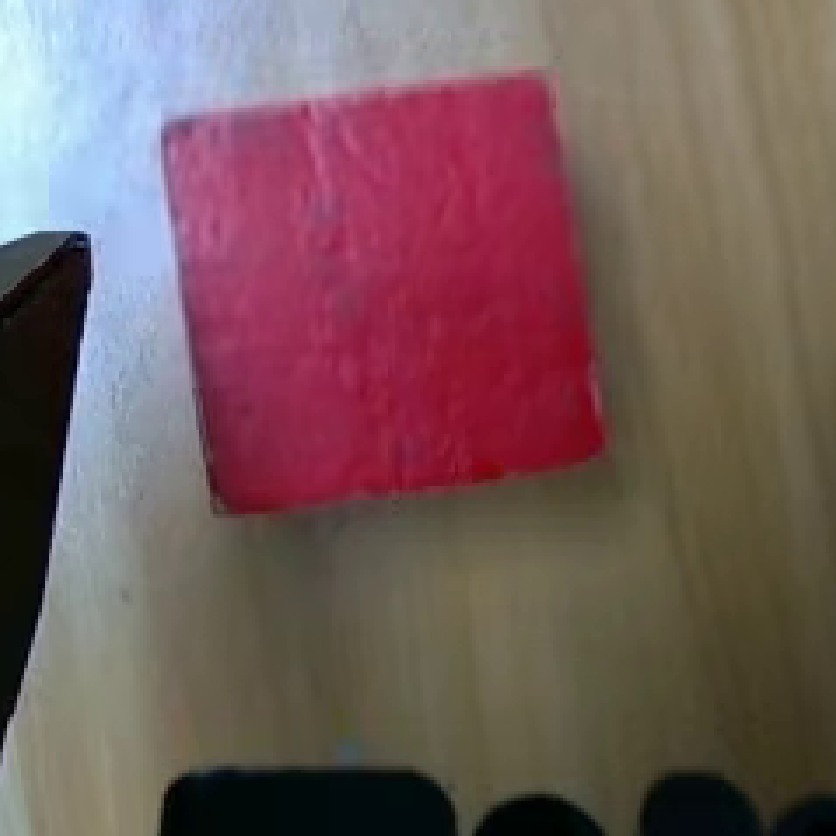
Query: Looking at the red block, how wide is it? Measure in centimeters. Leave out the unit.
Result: 4.0
